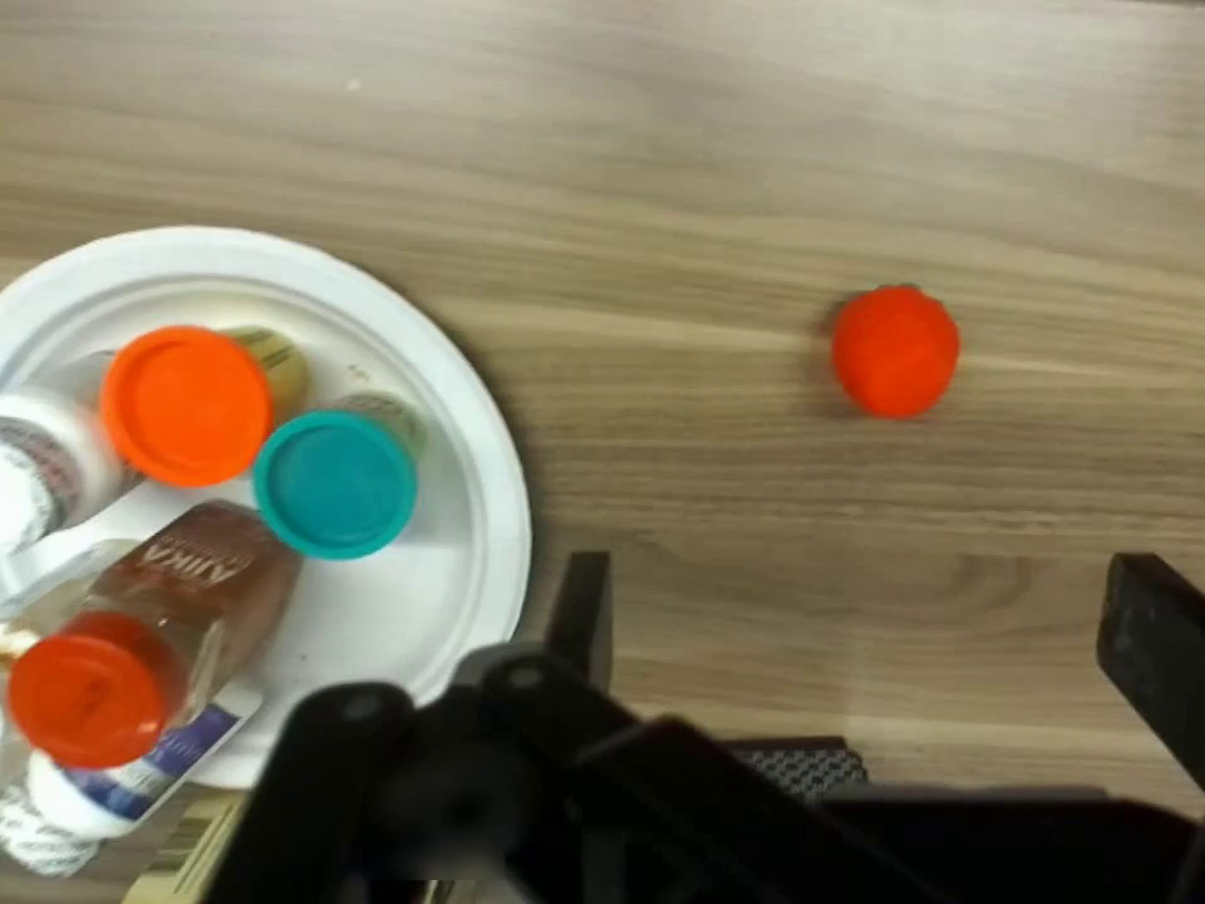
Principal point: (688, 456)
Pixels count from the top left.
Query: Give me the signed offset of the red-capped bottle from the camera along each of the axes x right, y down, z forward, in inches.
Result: -6.1, 2.0, 10.7
